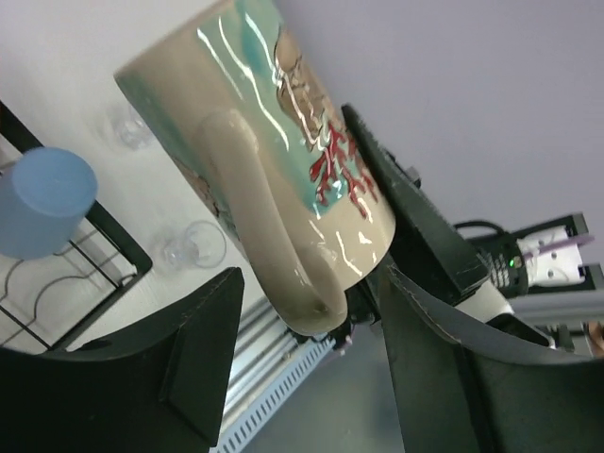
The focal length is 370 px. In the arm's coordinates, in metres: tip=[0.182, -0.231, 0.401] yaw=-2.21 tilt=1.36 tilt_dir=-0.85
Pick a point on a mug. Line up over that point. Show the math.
Mug: at (227, 92)
Where the gripper would land: (309, 274)
Gap right in the picture ≈ -0.049 m
Gap up in the picture ≈ 0.058 m
Picture right, in the arm's axes = (cos(yaw), sin(yaw)) = (cos(-2.21), sin(-2.21)) = (-0.597, -0.803)
Picture up, in the arm's axes = (-sin(yaw), cos(yaw)) = (0.803, -0.597)
Move = gap right × picture right + gap up × picture up = -0.049 × (-0.597, -0.803) + 0.058 × (0.803, -0.597) = (0.076, 0.005) m
Goal = tip + move = (0.182, -0.231) + (0.076, 0.005) = (0.258, -0.226) m
Distance to move = √(0.076² + 0.005²) = 0.076 m
Lined up before the move (within 0.02 m)? 0.076 ≥ 0.02, so no
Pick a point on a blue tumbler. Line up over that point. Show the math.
Blue tumbler: at (49, 189)
Where the gripper would land: (309, 274)
Gap right in the picture ≈ -0.075 m
Gap up in the picture ≈ 0.103 m
Picture right, in the arm's axes = (cos(yaw), sin(yaw)) = (cos(-2.21), sin(-2.21)) = (-0.597, -0.803)
Picture up, in the arm's axes = (-sin(yaw), cos(yaw)) = (0.803, -0.597)
Move = gap right × picture right + gap up × picture up = -0.075 × (-0.597, -0.803) + 0.103 × (0.803, -0.597) = (0.127, -0.001) m
Goal = tip + move = (0.182, -0.231) + (0.127, -0.001) = (0.309, -0.232) m
Distance to move = √(0.127² + (-0.001)²) = 0.127 m
Lined up before the move (within 0.02 m)? 0.127 ≥ 0.02, so no
